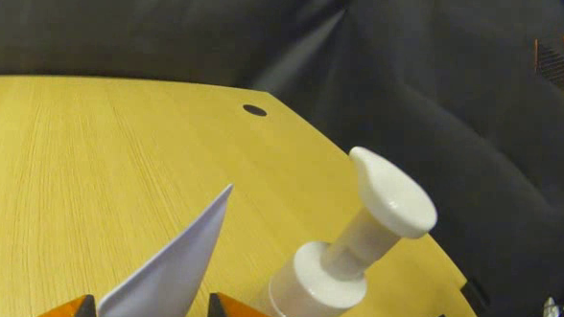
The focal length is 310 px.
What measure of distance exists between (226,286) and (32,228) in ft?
0.598

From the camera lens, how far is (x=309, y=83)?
826mm

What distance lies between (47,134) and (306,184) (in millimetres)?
373

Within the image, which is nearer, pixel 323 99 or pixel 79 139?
pixel 79 139

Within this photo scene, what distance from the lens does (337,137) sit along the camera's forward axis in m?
0.884

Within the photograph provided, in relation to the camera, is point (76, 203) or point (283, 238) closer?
point (76, 203)

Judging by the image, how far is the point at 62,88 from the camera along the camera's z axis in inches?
16.74

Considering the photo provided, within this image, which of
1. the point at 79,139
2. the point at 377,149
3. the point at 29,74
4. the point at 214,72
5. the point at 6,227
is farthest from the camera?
the point at 377,149

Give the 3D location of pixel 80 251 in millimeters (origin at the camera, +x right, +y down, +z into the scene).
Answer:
(-158, 88, 198)

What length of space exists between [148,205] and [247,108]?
40.9cm

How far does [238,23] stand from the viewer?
0.654m

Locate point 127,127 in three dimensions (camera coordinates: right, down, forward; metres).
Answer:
(-0.216, -0.053, 0.393)

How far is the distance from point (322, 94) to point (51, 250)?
76.9 cm

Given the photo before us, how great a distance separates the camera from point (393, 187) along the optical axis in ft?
0.355

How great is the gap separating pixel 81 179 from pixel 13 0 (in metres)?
0.431

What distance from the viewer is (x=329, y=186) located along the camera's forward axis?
488 millimetres

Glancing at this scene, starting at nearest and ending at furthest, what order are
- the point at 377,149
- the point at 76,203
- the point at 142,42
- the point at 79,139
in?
the point at 76,203 → the point at 79,139 → the point at 142,42 → the point at 377,149

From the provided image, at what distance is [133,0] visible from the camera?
1.564 ft

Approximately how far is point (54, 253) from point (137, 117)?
302 millimetres

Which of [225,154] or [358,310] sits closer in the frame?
[358,310]

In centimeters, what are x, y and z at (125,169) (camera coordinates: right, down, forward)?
(-17.6, 1.4, 31.4)

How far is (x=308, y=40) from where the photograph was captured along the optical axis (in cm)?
80.8

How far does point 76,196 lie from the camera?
245 mm
